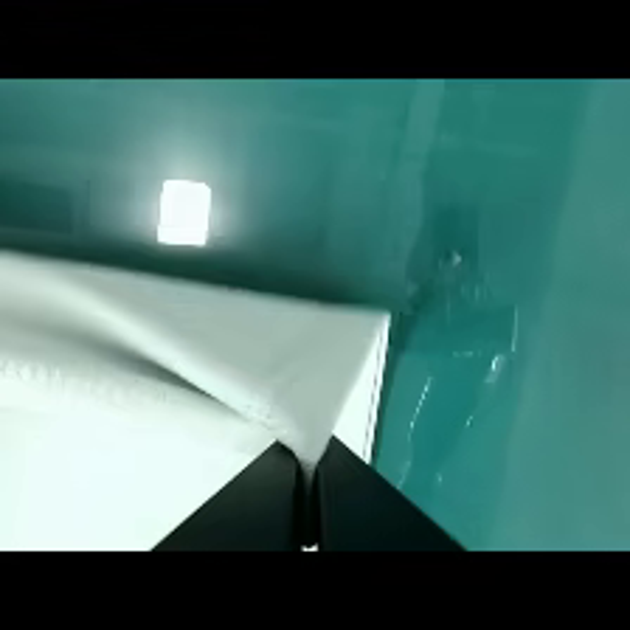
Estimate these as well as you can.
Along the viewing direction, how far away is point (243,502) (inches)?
roughly 4.8in

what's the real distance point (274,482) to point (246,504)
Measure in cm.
roughly 1.3cm

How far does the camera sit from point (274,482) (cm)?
roughly 13.1cm

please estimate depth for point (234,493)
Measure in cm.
roughly 12.4cm

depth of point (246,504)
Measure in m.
roughly 0.120m

